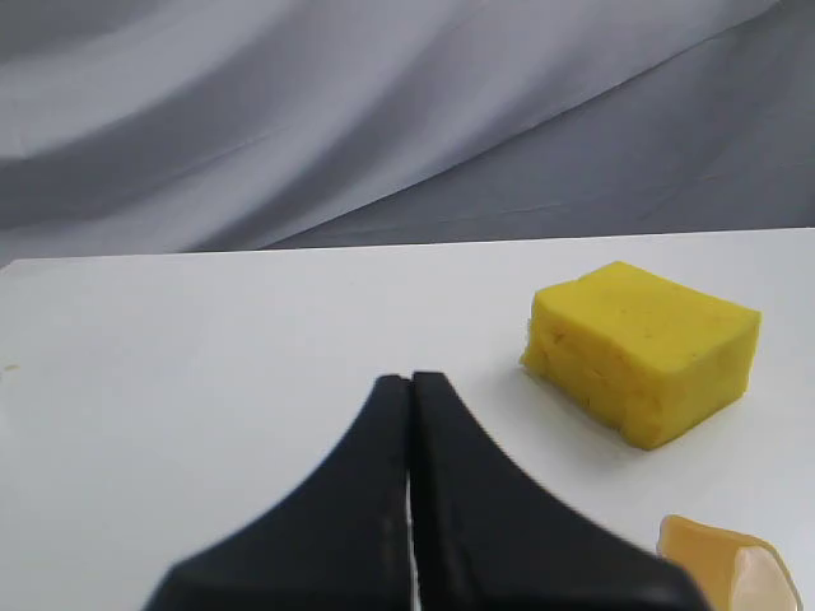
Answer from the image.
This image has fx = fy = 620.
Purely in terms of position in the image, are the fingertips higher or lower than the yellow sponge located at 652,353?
lower
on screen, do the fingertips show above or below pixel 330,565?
above
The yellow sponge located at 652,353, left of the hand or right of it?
right
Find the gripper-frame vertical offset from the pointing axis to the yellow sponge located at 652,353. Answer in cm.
down by 10.4 centimetres
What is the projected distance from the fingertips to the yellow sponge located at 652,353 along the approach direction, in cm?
23.9 centimetres
